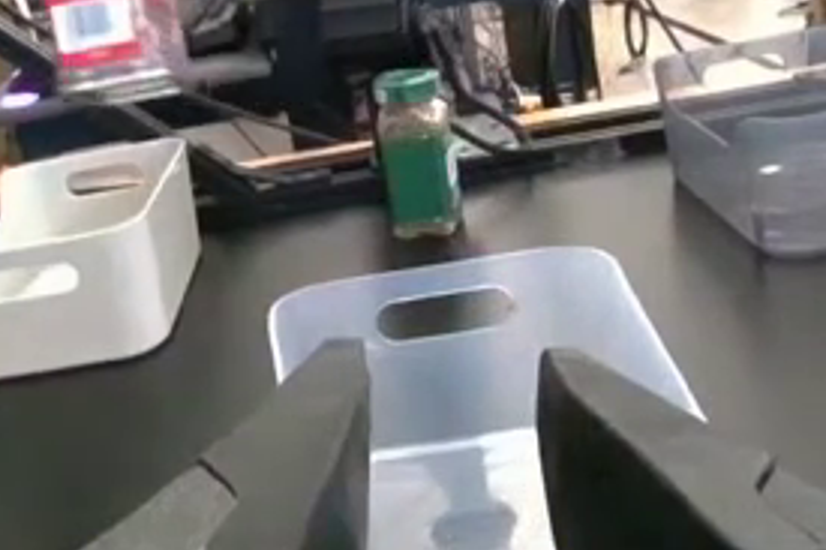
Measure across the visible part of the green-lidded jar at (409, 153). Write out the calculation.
True size ≈ 5.0 cm
Endpoints: (381, 157), (456, 149)
Apparent size = √((456 − 381)² + (157 − 149)²) = 75 px
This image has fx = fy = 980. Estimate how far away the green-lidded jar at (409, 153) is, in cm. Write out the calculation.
Distance = focal length × true size ÷ apparent size = 980 × 5.0 ÷ 75 = 65.3 cm
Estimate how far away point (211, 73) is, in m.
1.095
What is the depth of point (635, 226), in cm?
61.1
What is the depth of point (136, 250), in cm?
54.5
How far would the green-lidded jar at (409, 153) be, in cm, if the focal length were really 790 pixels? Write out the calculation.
Distance = focal length × true size ÷ apparent size = 790 × 5.0 ÷ 75 = 52.7 cm
